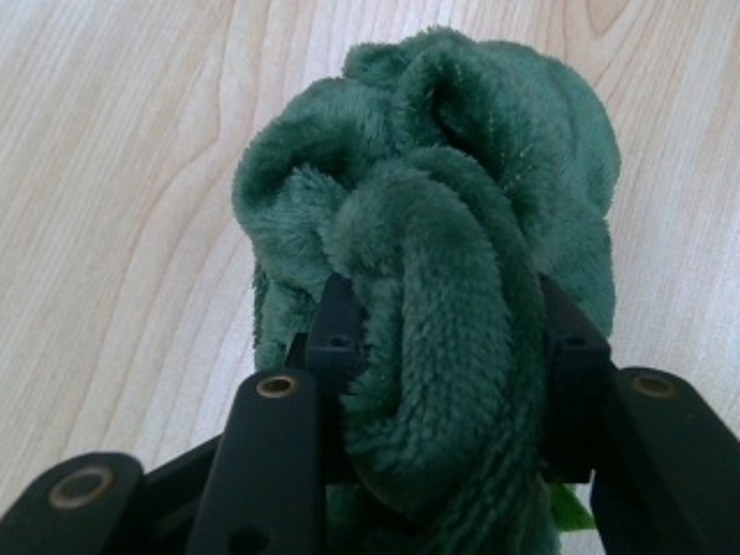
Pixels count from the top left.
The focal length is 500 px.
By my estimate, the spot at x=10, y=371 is 17.3 cm from the camera.
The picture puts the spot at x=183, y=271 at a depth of 17.4 cm.
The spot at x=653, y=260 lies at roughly 16.7 cm from the camera.
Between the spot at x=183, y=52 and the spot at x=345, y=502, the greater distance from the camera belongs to the spot at x=183, y=52.
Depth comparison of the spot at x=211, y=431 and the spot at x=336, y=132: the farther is the spot at x=211, y=431.
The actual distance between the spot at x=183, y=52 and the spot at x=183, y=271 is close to 8.1 cm.
